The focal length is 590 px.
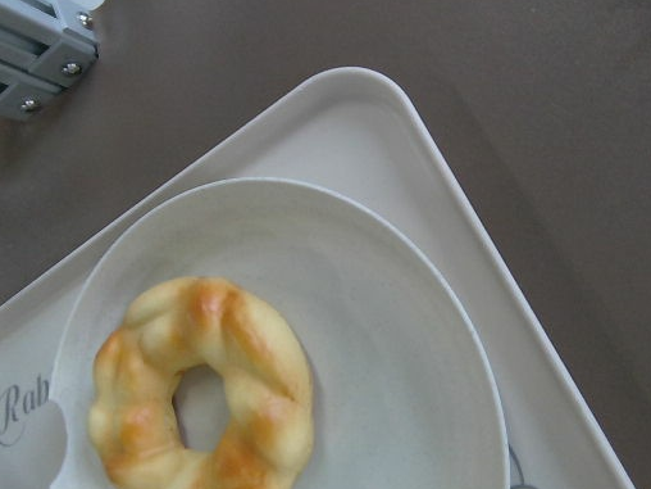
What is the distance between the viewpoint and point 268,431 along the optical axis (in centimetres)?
21.2

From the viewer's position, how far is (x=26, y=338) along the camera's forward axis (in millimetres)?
311

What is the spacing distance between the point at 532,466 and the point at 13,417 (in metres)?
0.251

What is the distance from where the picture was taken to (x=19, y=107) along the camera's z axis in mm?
318

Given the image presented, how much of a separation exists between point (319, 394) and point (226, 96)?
140 mm

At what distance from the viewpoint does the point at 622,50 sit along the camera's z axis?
0.202 meters

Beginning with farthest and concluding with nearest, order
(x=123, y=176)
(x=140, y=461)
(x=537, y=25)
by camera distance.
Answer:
(x=123, y=176)
(x=140, y=461)
(x=537, y=25)

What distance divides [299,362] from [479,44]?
13.9 cm

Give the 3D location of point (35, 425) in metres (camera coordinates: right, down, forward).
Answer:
(-0.142, 0.089, 0.300)

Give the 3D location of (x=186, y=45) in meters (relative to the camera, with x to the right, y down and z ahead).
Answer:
(-0.067, -0.096, 0.287)

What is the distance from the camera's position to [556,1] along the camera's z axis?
0.213 m

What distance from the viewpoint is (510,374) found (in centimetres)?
20.7

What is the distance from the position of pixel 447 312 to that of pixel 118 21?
22.8 cm

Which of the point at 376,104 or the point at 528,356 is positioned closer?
the point at 528,356

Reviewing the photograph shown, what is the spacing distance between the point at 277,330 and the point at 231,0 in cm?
15.9

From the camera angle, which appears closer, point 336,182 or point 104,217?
point 336,182

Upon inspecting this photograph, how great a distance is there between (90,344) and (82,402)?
25 millimetres

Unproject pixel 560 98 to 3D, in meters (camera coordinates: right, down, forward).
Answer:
(0.085, -0.053, 0.209)

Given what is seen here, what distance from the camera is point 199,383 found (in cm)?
25.6

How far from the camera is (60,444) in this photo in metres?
0.289

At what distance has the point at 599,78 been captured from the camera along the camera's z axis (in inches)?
8.04

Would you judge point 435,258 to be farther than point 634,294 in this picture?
Yes

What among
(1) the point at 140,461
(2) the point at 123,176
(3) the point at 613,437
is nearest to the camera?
(3) the point at 613,437
